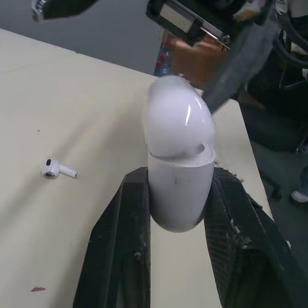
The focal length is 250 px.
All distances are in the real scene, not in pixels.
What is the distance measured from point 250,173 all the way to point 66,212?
0.224m

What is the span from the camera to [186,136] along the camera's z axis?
67mm

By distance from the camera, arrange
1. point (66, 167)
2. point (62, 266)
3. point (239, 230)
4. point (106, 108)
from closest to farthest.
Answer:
point (239, 230)
point (62, 266)
point (66, 167)
point (106, 108)

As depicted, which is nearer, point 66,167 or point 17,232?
point 17,232

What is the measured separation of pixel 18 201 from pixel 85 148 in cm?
9.2

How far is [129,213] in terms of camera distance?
0.218 feet

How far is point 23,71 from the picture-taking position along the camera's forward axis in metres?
0.395

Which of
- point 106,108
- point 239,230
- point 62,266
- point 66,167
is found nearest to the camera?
point 239,230

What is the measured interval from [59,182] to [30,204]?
31 millimetres

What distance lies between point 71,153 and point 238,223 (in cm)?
20.9

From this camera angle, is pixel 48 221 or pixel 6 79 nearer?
pixel 48 221

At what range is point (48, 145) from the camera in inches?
9.73

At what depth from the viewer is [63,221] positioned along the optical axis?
17.7 centimetres

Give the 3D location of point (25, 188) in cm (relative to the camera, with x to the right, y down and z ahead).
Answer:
(-9.8, 2.6, 19.3)

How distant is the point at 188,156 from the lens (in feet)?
0.226

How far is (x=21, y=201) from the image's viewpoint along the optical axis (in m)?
0.182

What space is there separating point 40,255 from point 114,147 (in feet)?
0.471

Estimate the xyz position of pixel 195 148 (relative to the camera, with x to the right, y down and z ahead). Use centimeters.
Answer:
(1.1, -0.2, 6.8)

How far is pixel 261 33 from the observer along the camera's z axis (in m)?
0.114

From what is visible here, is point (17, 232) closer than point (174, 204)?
No

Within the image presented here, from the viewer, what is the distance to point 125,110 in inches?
14.41

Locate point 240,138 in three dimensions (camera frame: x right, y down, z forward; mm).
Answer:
(137, -24, 394)

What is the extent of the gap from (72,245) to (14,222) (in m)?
0.042
